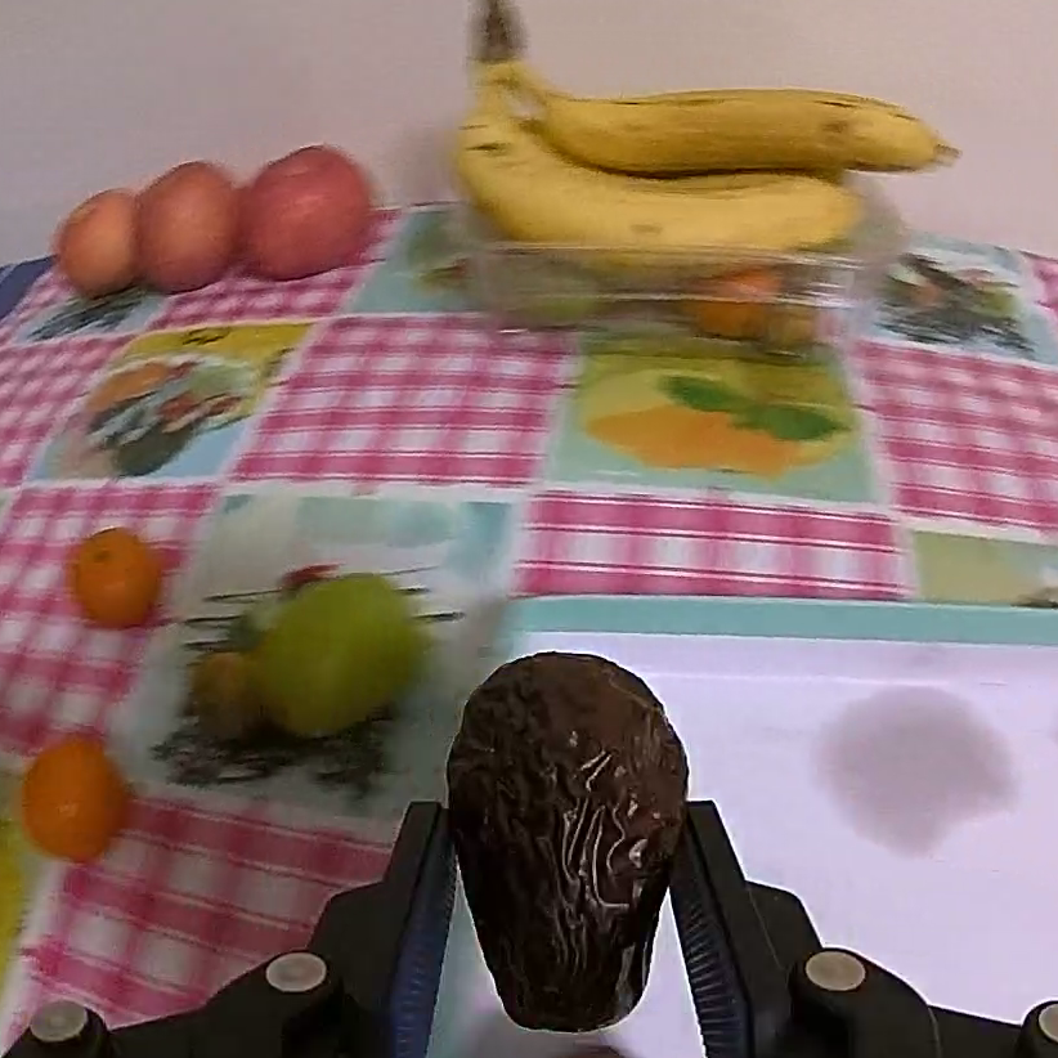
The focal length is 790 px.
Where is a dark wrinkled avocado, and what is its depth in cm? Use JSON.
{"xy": [568, 839], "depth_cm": 10.2}
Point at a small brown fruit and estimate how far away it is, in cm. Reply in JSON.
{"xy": [224, 685], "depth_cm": 20.9}
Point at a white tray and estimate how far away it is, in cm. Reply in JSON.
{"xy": [1048, 872], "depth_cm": 17.3}
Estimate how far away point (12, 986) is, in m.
0.174
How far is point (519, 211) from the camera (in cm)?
27.2
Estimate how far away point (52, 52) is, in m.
0.351
